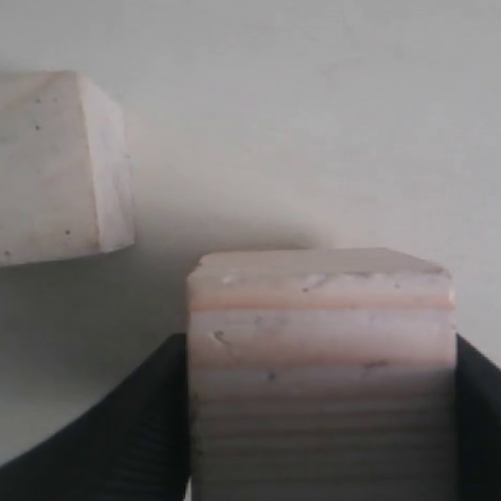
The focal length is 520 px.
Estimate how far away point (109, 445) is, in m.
0.074
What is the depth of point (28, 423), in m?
0.148
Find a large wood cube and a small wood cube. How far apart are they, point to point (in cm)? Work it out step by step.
Large wood cube: at (322, 350), depth ≈ 9.4 cm
Small wood cube: at (51, 199), depth ≈ 11.0 cm
Offset across the image ≈ 6.3 cm
Depth offset = 11.0 - 9.4 = 1.6 cm
Distance = sqrt(offset across the image^2 + depth offset^2) = sqrt(6.3^2 + 1.6^2) = 6.5 cm
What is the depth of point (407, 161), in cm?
15.9
